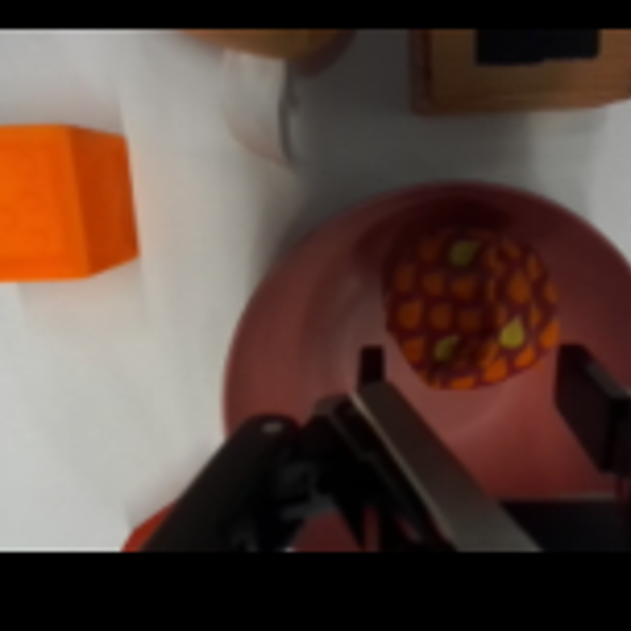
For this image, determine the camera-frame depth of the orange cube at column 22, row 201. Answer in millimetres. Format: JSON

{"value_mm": 190}

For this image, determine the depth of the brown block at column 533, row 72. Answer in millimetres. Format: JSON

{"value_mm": 167}

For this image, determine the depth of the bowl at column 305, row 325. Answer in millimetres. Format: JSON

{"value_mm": 228}

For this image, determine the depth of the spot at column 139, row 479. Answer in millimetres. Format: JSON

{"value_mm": 271}

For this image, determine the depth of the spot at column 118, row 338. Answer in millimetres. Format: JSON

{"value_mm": 253}

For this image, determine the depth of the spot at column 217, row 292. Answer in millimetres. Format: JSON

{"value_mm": 246}

